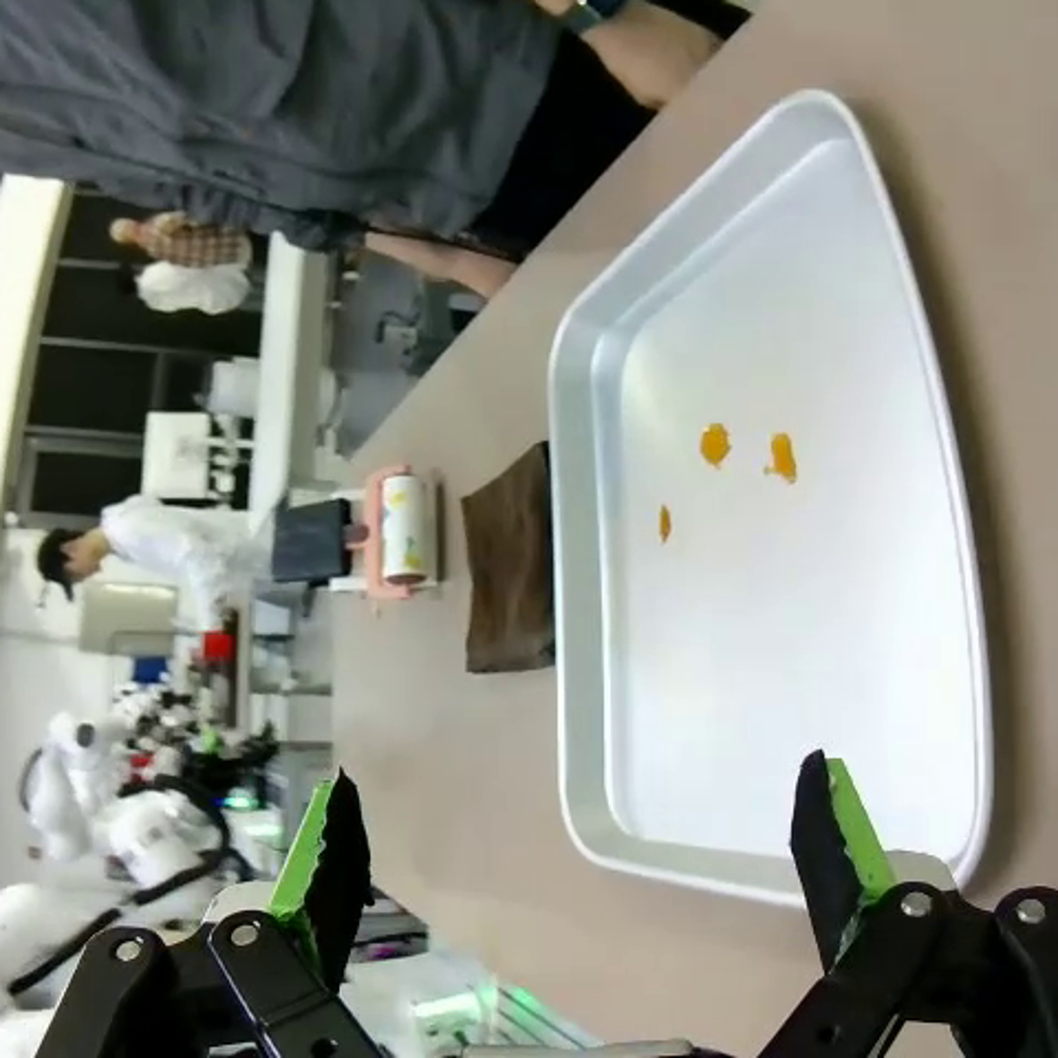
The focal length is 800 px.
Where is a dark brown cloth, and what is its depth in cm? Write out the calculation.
Position in the image: (510, 512)
Edges: (504, 472), (512, 670)
Apparent size = √((512 − 504)² + (670 − 472)²) = 198 px
True size ≈ 15.8 cm
Depth = focal length × true size ÷ apparent size = 800 × 15.8 ÷ 198 = 63.8 cm
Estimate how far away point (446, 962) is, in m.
0.954
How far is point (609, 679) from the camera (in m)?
0.482
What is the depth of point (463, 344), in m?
0.771
